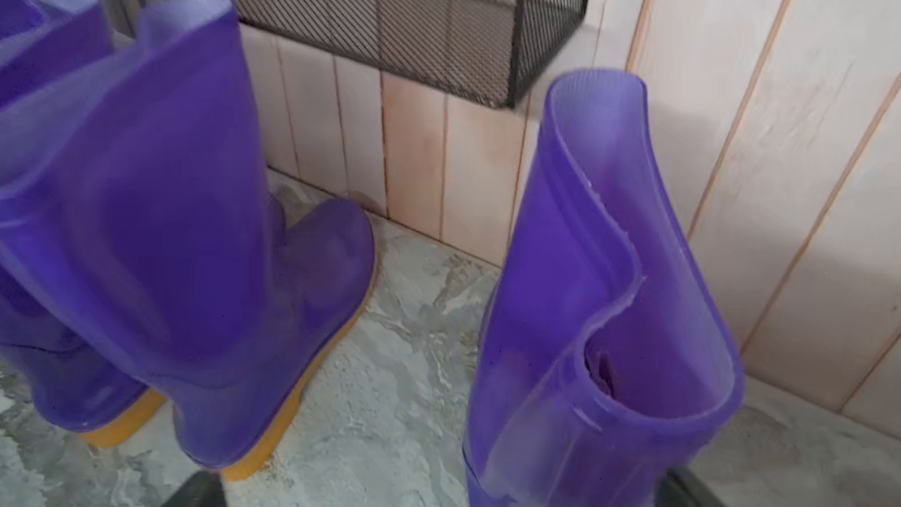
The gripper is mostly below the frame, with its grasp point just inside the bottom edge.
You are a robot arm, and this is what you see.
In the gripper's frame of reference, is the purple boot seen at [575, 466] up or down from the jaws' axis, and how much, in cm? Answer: down by 5.9
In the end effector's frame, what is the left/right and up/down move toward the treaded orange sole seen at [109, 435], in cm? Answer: left by 24.3; down by 23.5
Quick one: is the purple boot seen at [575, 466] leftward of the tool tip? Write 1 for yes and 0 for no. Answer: 0
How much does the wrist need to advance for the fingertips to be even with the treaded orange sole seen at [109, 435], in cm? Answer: 21.3
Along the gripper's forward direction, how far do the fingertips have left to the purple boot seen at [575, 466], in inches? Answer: 2.1
